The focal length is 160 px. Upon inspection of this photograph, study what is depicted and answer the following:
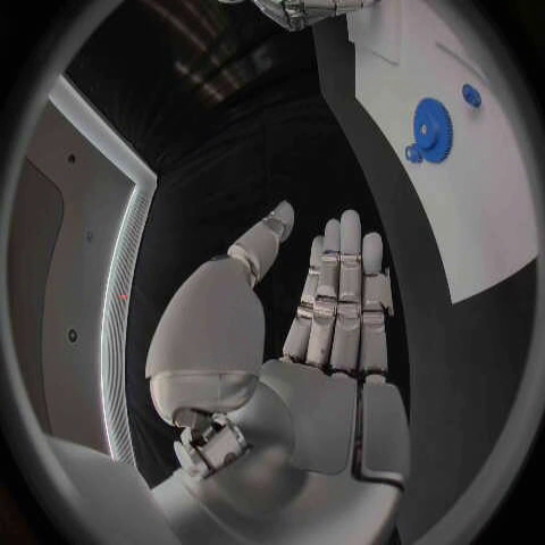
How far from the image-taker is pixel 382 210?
0.296 metres

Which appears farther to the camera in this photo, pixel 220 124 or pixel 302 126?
pixel 220 124

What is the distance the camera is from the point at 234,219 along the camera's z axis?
0.777 m

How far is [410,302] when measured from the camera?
0.721ft

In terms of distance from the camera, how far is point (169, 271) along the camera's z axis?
0.858 metres

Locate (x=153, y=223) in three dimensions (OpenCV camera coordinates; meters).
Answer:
(-1.090, -0.357, 1.110)

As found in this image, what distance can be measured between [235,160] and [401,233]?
1.003 metres

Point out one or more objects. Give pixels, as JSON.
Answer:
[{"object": "blue gear", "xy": [430, 128]}]

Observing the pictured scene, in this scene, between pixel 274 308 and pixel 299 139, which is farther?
pixel 299 139

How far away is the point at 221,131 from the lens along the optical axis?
110.0 cm

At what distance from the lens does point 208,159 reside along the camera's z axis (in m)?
1.039

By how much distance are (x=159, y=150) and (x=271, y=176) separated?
1336 millimetres

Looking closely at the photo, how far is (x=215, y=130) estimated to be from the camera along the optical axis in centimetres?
109.2

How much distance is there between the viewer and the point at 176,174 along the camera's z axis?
1185 millimetres

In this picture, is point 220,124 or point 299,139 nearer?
point 299,139

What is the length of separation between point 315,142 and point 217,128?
92.6 cm

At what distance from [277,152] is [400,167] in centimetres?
78.0

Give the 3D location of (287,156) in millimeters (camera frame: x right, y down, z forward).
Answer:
(72, -524, 772)
